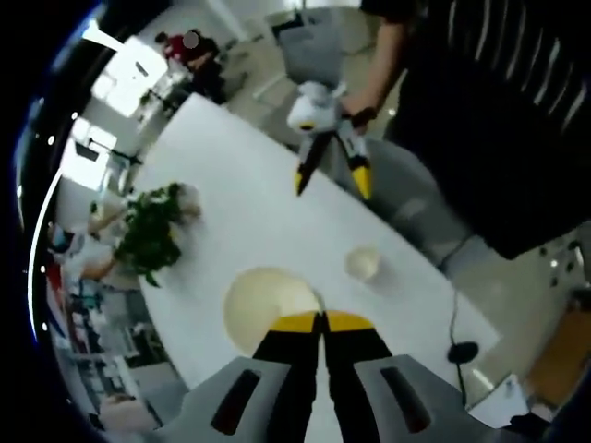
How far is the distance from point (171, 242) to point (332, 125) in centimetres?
70.7

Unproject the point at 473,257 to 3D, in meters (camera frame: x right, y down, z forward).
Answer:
(0.346, 0.066, 0.328)

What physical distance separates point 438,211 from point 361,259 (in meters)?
0.201

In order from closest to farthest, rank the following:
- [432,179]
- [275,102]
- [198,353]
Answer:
[432,179]
[198,353]
[275,102]

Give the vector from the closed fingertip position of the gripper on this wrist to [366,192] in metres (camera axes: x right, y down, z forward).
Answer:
(0.074, -0.100, 0.148)

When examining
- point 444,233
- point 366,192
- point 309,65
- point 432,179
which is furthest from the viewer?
point 309,65

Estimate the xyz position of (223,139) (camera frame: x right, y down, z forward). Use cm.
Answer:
(-43.7, -40.9, 78.3)

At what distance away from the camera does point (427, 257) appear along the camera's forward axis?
0.459 meters

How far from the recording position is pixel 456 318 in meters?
0.374

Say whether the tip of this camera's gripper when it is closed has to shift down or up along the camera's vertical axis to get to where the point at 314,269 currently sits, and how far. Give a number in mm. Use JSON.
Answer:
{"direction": "down", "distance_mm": 65}

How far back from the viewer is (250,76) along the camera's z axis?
6.688 ft

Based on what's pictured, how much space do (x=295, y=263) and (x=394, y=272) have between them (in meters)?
0.269

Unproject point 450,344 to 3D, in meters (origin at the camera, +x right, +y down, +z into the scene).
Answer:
(0.356, 0.313, 0.361)

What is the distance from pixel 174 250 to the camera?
2.029 ft

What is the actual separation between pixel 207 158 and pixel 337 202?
0.681 meters

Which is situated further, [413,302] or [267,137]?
[267,137]

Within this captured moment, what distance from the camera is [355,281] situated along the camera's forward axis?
0.483 m

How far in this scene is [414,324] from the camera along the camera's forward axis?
41.1cm

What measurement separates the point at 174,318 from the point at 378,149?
1.052 metres

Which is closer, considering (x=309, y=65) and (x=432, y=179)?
(x=432, y=179)

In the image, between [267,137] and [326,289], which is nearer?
[326,289]

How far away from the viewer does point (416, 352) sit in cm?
39.0

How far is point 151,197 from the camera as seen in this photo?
0.581m

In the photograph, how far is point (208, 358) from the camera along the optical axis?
580mm

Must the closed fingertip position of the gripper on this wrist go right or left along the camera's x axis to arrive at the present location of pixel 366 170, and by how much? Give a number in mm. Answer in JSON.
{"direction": "right", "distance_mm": 75}

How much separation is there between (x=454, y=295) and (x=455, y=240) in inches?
6.16

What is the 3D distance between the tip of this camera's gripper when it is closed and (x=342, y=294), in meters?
0.391
